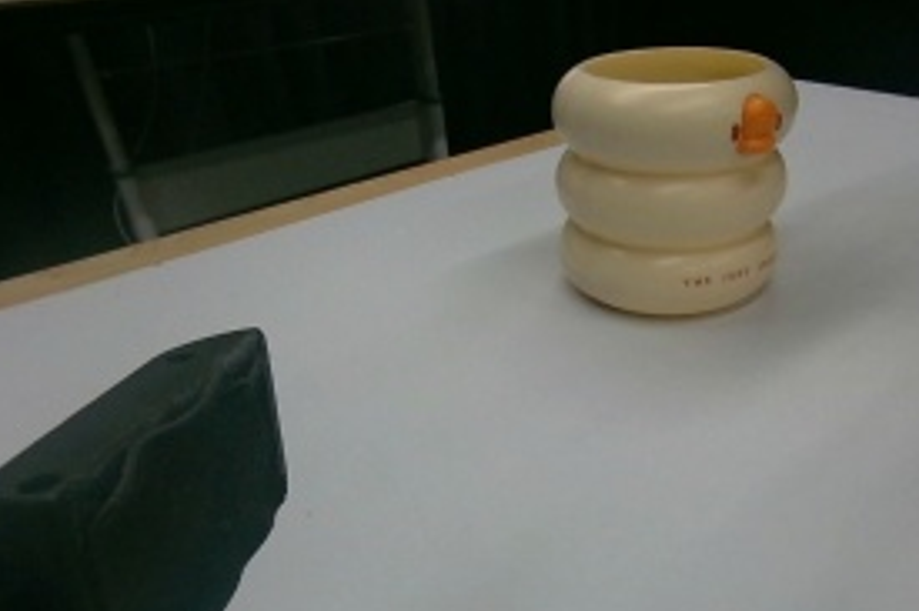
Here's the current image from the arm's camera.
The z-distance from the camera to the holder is 29.1 cm.
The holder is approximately 9.9 cm in width.
